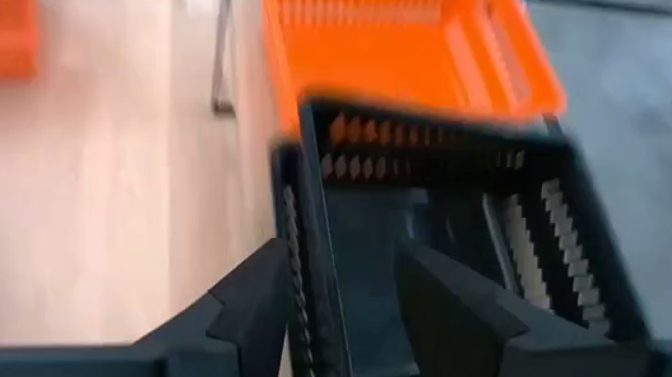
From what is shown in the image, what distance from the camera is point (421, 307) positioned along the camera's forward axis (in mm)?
92

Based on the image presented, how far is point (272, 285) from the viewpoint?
7.8 centimetres

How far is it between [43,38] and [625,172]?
72.35 inches

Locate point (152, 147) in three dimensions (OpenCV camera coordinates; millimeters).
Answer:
(-150, -34, 329)

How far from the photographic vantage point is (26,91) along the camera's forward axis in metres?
0.32

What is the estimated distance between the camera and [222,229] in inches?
12.41

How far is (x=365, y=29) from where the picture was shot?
16.62 inches

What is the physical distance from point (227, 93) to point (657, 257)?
65.46 inches

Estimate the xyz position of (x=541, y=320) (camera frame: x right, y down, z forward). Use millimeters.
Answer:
(32, 21, 67)

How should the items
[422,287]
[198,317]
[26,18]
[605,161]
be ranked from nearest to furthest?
[198,317]
[422,287]
[26,18]
[605,161]

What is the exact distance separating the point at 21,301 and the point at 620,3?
2.60 meters

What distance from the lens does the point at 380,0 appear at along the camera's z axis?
41.2cm

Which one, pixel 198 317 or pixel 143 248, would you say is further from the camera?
pixel 143 248

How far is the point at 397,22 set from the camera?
43.5 cm

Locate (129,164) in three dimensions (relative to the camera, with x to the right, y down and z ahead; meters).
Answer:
(-0.163, -0.019, 0.316)

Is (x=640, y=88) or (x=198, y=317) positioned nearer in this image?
(x=198, y=317)

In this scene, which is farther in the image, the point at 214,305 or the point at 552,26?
the point at 552,26

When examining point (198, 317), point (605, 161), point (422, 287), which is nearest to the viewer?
point (198, 317)

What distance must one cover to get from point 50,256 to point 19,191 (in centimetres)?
5.6

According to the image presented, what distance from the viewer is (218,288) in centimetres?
7.5

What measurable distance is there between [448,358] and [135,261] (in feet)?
0.86

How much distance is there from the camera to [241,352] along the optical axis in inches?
2.25

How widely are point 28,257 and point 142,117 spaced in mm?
138
